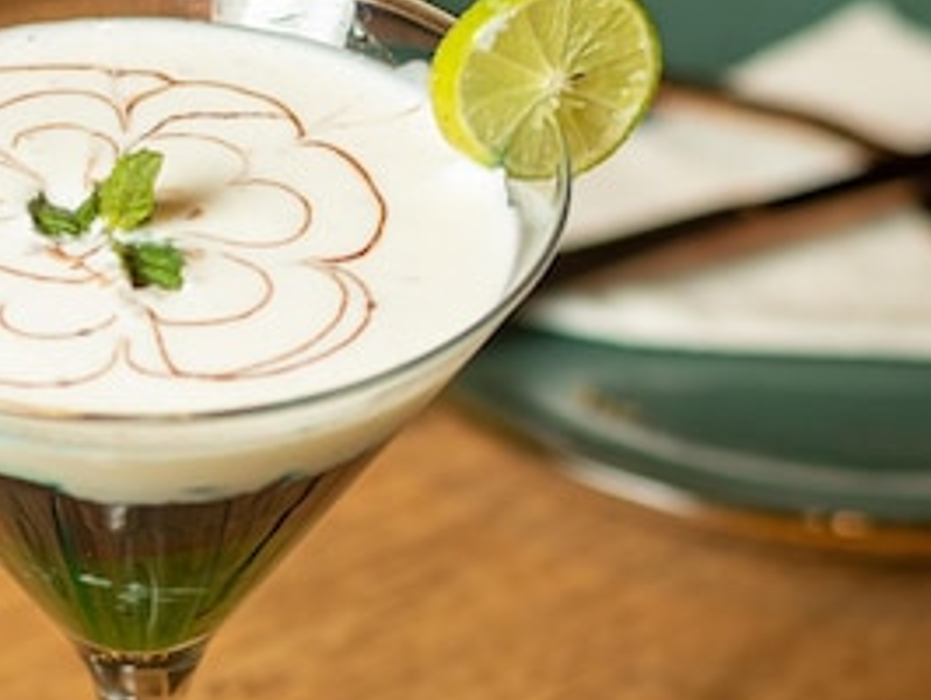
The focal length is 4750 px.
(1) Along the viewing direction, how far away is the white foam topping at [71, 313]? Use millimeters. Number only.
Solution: 583
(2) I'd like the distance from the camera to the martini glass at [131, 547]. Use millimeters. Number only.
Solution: 597
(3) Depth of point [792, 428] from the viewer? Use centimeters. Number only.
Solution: 79.4
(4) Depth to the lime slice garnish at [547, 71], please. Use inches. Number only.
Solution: 23.9
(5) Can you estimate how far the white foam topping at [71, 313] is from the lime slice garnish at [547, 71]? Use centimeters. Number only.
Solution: 7.3
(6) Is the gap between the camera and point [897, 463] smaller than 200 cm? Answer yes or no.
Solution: Yes
